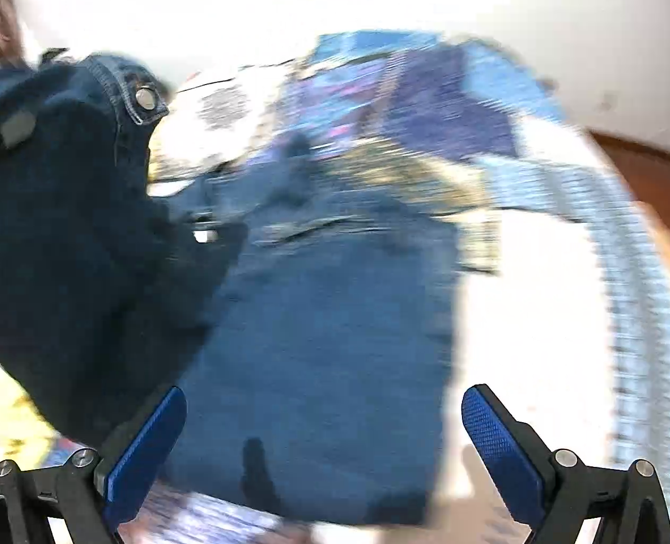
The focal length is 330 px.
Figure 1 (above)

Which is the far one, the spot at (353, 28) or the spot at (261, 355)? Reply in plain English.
The spot at (353, 28), it's more distant.
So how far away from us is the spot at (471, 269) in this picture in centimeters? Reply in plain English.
The camera is 21.9 centimetres from the spot at (471, 269).
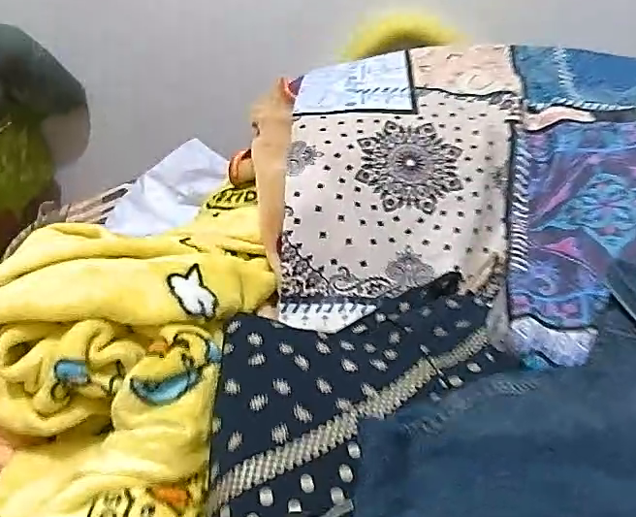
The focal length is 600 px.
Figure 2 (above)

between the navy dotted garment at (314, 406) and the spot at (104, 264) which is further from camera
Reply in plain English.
the spot at (104, 264)
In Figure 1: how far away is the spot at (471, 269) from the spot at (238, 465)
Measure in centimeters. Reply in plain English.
approx 19.7 centimetres
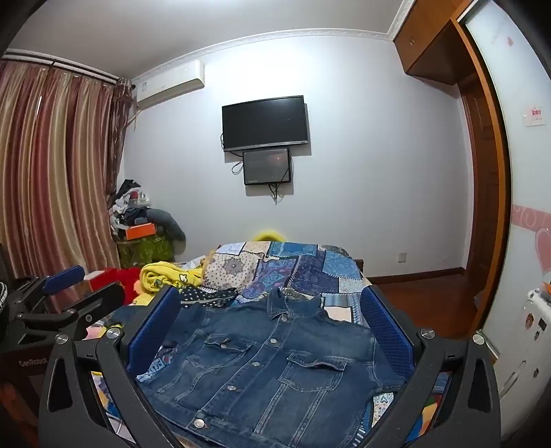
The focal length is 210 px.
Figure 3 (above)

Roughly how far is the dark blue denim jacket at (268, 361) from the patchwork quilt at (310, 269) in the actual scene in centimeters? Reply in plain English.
~54.9 centimetres
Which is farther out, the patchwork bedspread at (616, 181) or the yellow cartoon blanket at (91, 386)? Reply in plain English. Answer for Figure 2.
Probably the patchwork bedspread.
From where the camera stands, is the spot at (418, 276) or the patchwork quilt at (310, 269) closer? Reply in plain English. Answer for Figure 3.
Closer: the patchwork quilt at (310, 269)
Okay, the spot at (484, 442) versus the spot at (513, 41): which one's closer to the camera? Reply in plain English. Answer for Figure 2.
That would be the spot at (484, 442).
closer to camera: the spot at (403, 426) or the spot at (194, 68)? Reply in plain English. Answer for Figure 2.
The spot at (403, 426), I think.
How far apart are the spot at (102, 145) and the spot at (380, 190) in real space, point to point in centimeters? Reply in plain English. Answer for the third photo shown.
About 275.1 centimetres apart.
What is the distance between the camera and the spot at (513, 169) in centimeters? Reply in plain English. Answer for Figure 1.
32.1 centimetres, roughly.
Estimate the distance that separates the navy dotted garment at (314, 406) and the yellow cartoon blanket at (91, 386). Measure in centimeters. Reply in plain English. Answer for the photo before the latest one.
About 16.3 centimetres.
